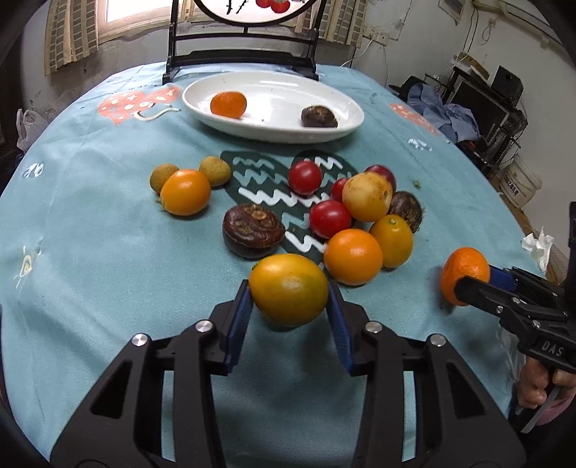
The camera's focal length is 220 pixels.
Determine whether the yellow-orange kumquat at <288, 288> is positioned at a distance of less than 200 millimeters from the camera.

Yes

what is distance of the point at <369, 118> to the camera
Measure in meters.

0.342 meters or so.

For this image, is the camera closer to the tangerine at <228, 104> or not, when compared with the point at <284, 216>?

No

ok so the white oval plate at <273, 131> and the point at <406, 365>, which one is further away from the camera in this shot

The white oval plate at <273, 131> sits farther back.

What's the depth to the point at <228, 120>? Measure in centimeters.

Its depth is about 18.7 centimeters.

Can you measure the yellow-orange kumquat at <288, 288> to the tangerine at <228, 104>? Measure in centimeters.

My estimate is 21.5 centimeters.

